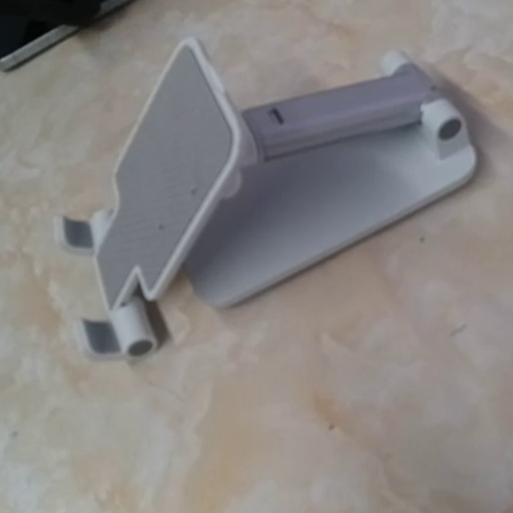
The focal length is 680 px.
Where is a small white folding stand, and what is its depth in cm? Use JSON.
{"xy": [295, 151], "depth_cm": 22.4}
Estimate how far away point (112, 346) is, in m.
0.227
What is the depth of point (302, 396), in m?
0.210
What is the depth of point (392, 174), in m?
0.245
